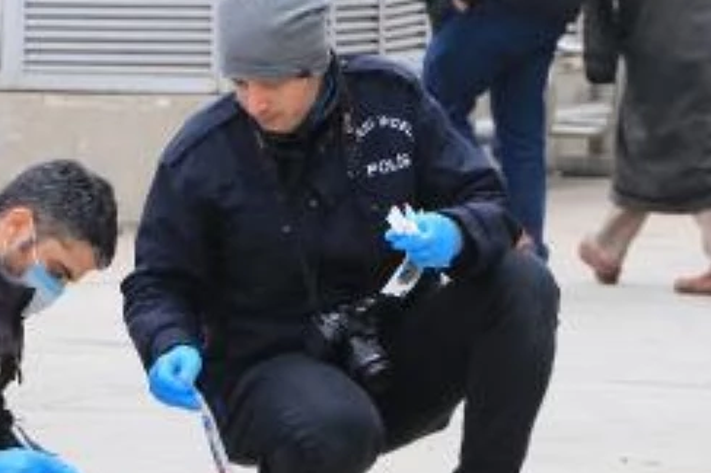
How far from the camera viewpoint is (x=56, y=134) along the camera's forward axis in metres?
28.4

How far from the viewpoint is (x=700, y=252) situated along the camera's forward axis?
28057mm

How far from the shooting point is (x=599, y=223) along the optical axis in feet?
97.3

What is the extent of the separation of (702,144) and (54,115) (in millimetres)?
4226

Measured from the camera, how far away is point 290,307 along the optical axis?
1428cm

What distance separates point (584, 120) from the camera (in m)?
32.7

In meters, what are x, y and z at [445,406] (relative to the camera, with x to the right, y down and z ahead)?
(0.17, 0.33, 14.57)

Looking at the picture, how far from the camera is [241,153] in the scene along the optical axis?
46.5ft

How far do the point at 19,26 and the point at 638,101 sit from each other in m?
4.24

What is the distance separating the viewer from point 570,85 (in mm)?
33945

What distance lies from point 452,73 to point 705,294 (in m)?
1.17

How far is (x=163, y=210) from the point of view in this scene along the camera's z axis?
46.6ft

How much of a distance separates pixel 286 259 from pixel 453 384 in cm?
51

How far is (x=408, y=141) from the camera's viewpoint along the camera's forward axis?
564 inches

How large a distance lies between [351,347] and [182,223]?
1.35ft

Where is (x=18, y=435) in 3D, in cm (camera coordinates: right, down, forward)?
(-62, 37, 1401)

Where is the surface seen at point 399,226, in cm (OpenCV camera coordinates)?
(8, -2, 1379)

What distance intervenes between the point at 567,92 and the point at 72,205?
68.2ft
